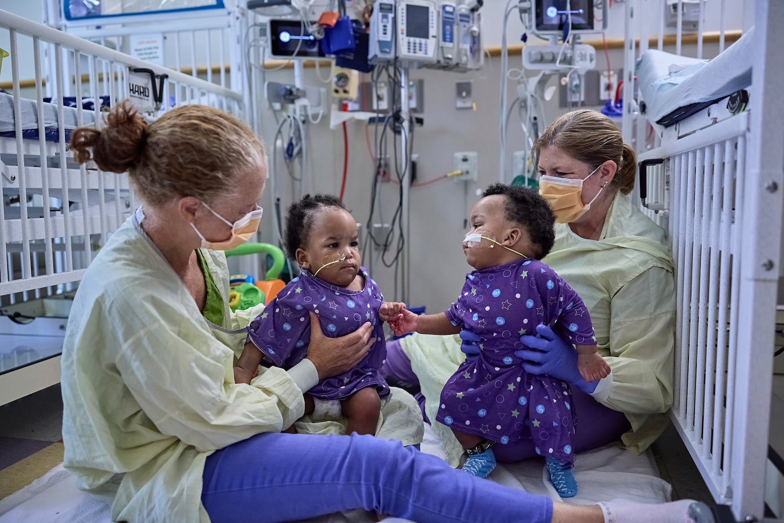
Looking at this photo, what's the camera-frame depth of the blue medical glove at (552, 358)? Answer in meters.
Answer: Roughly 1.608 m
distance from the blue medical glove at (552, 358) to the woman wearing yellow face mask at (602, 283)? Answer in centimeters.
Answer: Roughly 25.7 cm
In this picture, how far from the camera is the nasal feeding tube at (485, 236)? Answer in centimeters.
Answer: Roughly 165.5 cm
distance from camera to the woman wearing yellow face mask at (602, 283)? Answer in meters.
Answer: Roughly 1.778 m
